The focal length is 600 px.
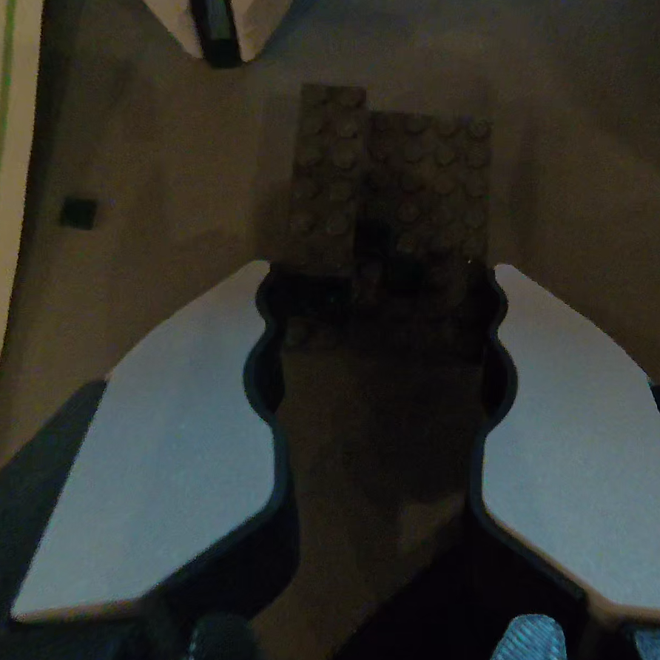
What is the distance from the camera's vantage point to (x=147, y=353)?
0.101 meters

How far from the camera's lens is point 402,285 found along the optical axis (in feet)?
0.460

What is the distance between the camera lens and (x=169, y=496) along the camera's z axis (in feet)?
0.249

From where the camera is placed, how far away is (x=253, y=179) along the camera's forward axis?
6.82 inches

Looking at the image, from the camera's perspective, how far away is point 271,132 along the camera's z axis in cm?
17.6

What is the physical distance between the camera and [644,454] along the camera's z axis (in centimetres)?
7.7

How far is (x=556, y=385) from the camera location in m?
0.089

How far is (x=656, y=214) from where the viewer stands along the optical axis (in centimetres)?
16.7

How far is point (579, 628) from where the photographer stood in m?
0.063
